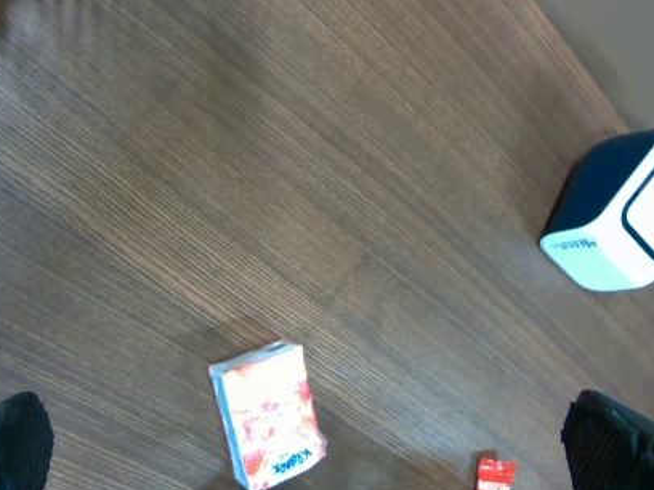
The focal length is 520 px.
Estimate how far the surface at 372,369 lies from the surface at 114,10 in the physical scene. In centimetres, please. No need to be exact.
28

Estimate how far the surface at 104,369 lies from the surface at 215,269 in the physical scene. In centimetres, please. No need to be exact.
8

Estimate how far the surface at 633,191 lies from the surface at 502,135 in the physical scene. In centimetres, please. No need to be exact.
11

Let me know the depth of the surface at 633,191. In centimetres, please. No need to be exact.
40

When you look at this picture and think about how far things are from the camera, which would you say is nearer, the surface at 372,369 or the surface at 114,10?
surface at 114,10

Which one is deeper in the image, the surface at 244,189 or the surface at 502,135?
surface at 502,135

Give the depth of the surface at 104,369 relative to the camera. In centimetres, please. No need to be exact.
28

